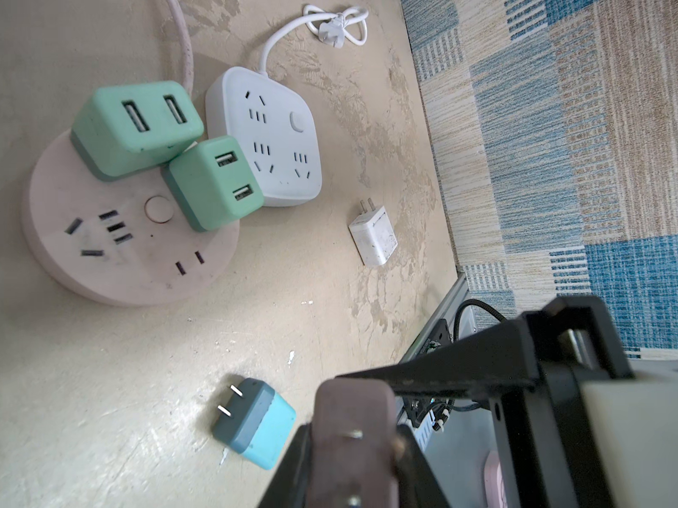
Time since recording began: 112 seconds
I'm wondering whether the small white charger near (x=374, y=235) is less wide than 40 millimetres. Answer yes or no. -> No
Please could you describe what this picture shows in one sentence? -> A robot gripper is held over a worn beige surface with two power strips and several charger plugs, next to a blue and beige patterned fabric.
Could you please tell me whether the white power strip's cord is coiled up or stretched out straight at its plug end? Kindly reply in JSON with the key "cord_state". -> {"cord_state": "coiled up"}
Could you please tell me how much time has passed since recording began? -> 112 seconds have passed since recording began.
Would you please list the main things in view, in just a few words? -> Power strips, charger plugs, white cord, patterned fabric, black gripper
